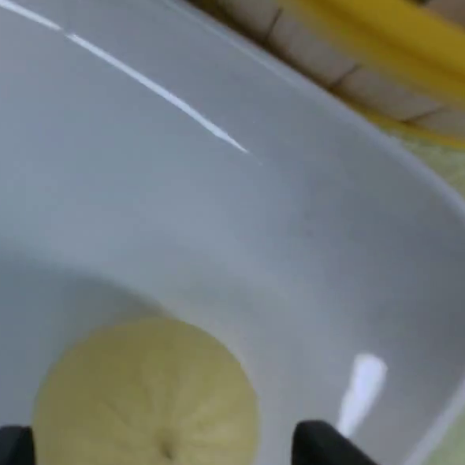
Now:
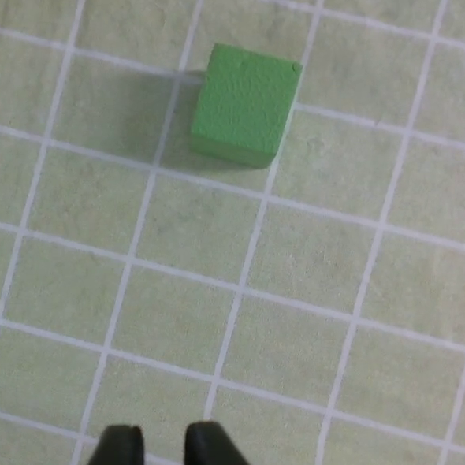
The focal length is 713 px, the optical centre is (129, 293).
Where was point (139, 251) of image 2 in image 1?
out of view
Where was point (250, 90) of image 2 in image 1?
out of view
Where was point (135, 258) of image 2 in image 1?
out of view
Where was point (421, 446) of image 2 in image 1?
out of view
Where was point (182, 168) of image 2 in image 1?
out of view
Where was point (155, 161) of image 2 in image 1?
out of view
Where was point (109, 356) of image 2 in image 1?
out of view
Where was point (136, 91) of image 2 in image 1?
out of view
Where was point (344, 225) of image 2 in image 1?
out of view
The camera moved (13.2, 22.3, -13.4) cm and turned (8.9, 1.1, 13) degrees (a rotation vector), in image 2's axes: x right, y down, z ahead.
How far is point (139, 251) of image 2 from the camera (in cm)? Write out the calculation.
Same point in image 1: out of view, so can't triangulate
Estimated depth: about 30.9 cm
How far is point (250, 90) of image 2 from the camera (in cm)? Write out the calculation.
Same point in image 1: out of view, so can't triangulate
Estimated depth: about 27.1 cm
